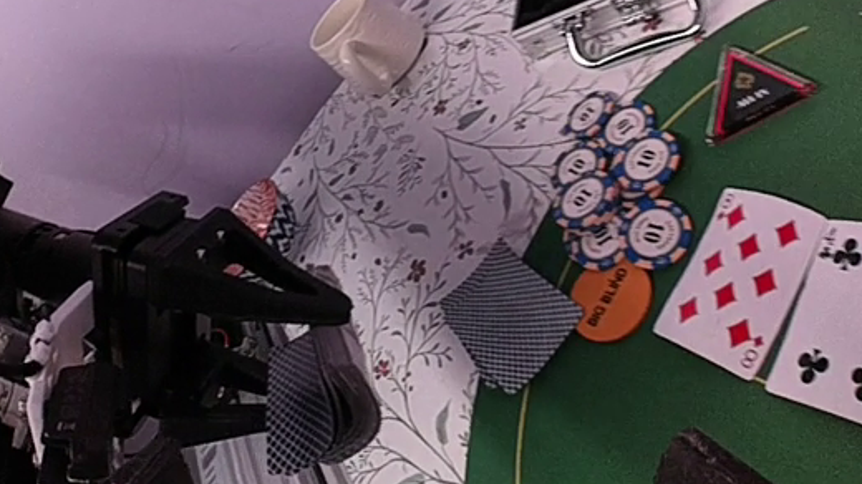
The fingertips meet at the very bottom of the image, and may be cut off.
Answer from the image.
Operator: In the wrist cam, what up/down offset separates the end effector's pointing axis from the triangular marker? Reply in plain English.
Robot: To line the gripper up with the triangular marker in its own frame, it must move 2.0cm up.
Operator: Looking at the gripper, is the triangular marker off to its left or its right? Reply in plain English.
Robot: Measured against the claw, the triangular marker lies right.
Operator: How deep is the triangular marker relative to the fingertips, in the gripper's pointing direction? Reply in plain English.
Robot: In the gripper's forward direction, the gap from the tips to the triangular marker measures 20.4cm.
